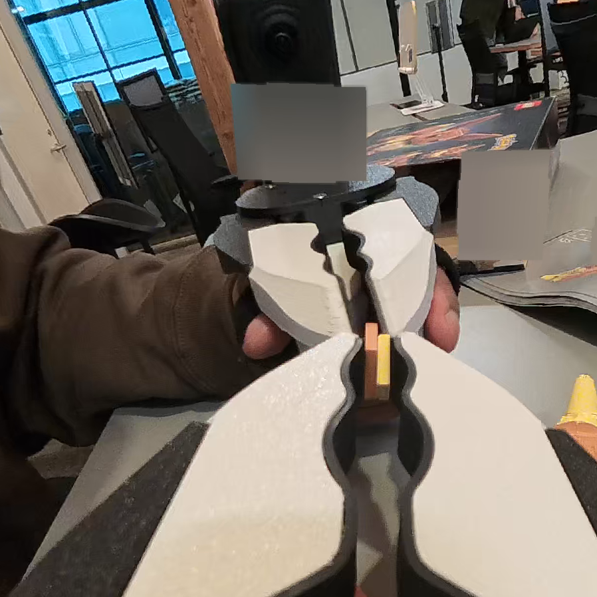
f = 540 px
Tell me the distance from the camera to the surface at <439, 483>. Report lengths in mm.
I'd estimate 78 mm.
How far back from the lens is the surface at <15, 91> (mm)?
It's roughly 3868 mm from the lens.
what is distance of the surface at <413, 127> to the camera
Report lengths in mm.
Somewhere near 697 mm.
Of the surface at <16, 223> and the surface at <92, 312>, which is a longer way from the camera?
The surface at <16, 223>.
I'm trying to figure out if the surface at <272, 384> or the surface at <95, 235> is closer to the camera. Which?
Going with the surface at <272, 384>.
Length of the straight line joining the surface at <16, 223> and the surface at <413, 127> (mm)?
Approximately 3010 mm.
